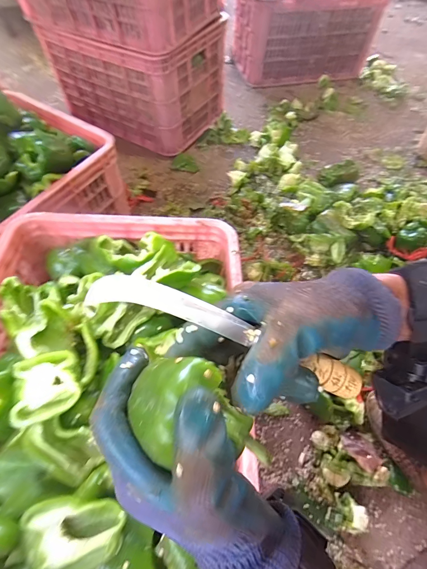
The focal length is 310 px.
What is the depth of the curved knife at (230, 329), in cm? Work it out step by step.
Edges: (94, 282), (355, 397)
Physical span across the view ≈ 19.7 cm
Apparent span = √((355 − 94)² + (397 − 282)²) = 285 px
Distance from the camera = focal length × physical span / apparent span = 310 × 19.7 / 285 = 21.4 cm
